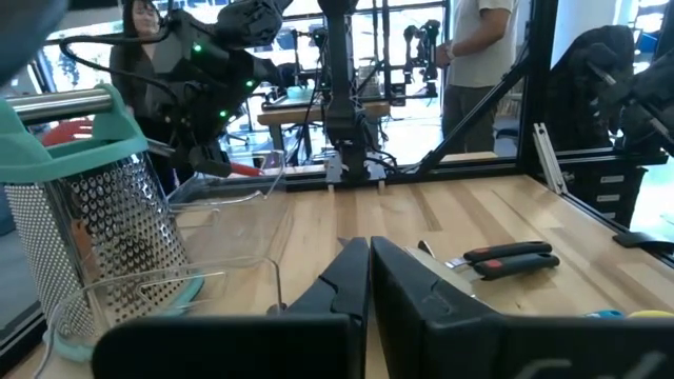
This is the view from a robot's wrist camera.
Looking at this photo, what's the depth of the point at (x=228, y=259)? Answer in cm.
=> Somewhere near 49.1 cm.
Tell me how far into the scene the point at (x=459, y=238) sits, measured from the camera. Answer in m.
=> About 0.502 m from the camera.
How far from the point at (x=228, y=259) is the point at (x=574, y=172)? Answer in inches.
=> ~27.8 in
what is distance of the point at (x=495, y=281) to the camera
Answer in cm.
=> About 40.3 cm.
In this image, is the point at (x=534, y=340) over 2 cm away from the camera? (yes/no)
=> Yes
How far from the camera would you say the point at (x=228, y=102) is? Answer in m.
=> 0.453 m.
